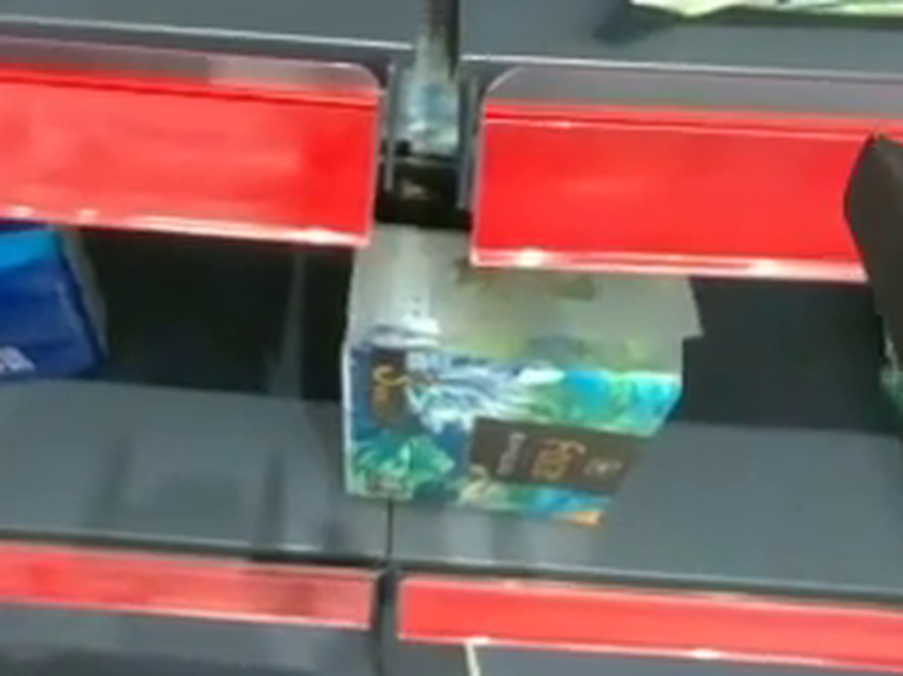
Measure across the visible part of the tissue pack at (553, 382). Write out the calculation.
Real size ~ 13.8 cm
Edge pixels: (346, 357), (676, 398)
Apparent size = sqrt((676 - 346)**2 + (398 - 357)**2) = 333 px
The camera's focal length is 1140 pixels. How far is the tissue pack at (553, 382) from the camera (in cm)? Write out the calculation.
Distance = focal length * real size / apparent size = 1140 * 13.8 / 333 = 47.2 cm
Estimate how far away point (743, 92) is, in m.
0.260
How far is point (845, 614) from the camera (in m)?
0.599
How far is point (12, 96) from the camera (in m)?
0.258
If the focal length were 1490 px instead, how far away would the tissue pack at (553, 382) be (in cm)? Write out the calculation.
Distance = focal length * real size / apparent size = 1490 * 13.8 / 333 = 61.7 cm
